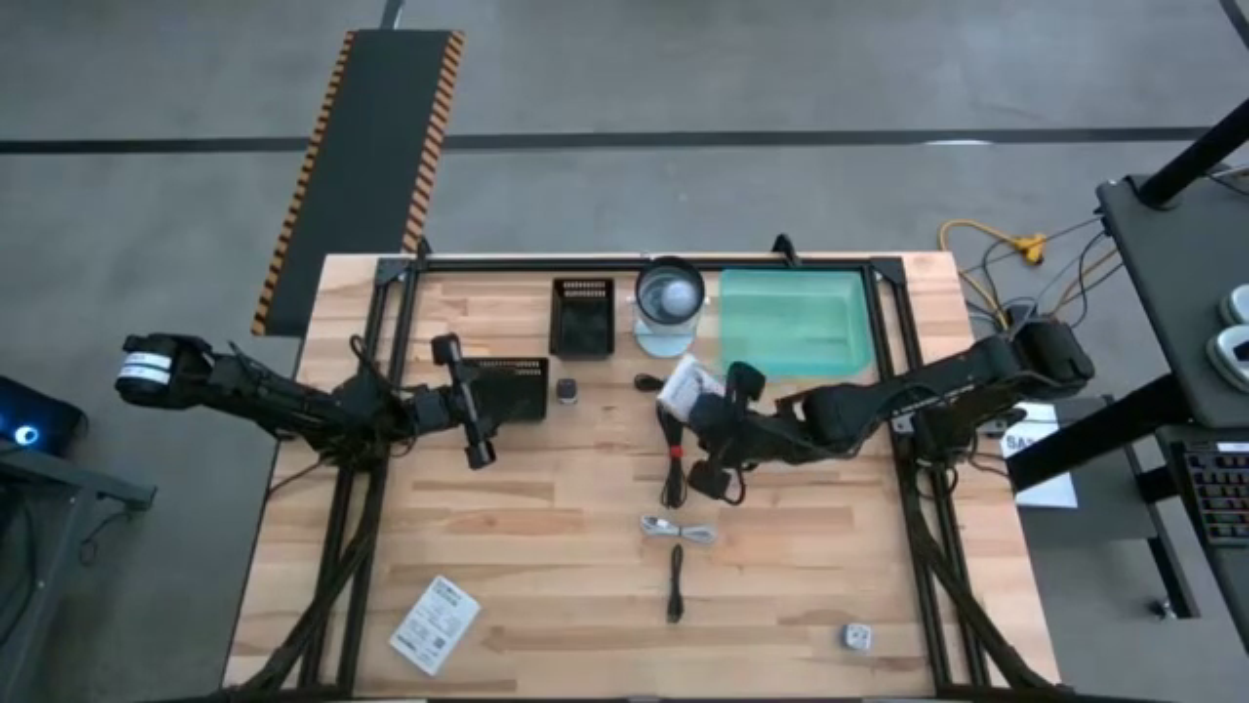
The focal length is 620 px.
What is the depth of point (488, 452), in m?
0.874
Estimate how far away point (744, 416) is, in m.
0.711
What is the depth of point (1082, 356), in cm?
66.4
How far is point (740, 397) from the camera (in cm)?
86.0
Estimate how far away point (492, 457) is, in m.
0.873
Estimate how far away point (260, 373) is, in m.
0.764
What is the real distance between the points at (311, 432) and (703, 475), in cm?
54.9
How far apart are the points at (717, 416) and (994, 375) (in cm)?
31.0
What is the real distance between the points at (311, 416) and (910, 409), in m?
0.736
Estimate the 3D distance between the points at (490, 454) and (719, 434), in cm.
33.4
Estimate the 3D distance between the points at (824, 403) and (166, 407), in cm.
77.1
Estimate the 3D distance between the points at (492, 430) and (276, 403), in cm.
27.0
